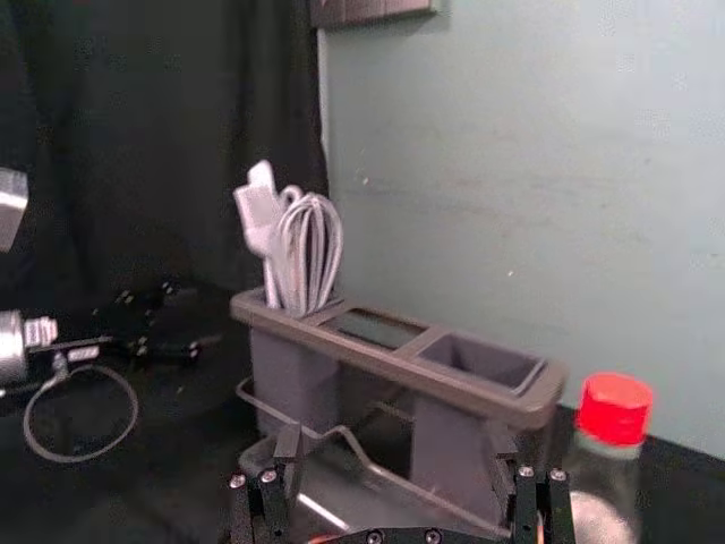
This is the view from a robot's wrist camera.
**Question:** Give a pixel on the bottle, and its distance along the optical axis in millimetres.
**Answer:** (608, 455), 213 millimetres

